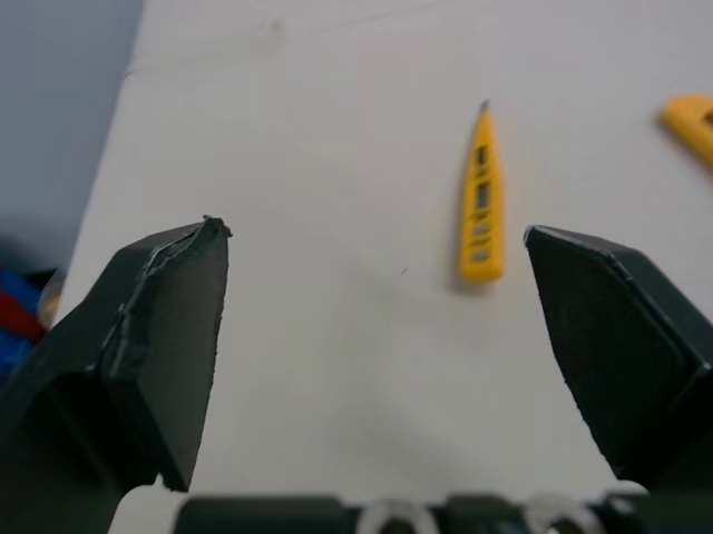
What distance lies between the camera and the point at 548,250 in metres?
0.091

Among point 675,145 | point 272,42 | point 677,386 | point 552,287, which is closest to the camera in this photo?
point 677,386

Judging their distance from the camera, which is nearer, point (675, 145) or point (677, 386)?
point (677, 386)

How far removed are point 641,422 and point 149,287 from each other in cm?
7.4

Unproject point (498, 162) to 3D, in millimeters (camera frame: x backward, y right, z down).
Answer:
(-236, 76, -56)

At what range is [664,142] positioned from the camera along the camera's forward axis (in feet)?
0.717

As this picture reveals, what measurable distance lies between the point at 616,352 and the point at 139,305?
72mm

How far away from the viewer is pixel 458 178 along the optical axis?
0.237m

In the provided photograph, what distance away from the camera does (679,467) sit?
0.060 meters

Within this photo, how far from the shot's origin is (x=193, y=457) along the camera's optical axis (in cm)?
7.1

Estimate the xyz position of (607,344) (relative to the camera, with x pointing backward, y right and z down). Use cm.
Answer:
(-7.0, 4.0, 1.3)

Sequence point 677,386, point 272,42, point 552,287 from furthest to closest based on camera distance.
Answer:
point 272,42 → point 552,287 → point 677,386

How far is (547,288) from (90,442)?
0.086 meters

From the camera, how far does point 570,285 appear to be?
8.1cm

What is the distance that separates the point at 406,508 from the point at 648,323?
4.2cm

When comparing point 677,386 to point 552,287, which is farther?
point 552,287

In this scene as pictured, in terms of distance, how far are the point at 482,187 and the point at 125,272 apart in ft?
0.630

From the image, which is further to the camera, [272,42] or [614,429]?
[272,42]

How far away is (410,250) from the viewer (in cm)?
21.5

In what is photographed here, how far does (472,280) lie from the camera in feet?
0.636

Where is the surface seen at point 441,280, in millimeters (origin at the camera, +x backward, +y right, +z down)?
(-199, 38, 7)

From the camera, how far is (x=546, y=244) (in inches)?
3.64
